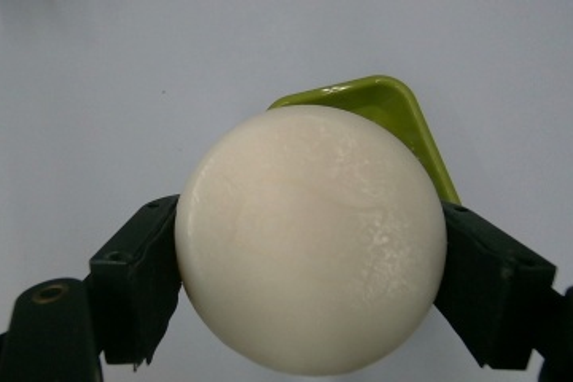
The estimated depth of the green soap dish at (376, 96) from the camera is 8 inches.
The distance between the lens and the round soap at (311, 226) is 3 inches.
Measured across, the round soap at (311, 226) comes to 2 inches.
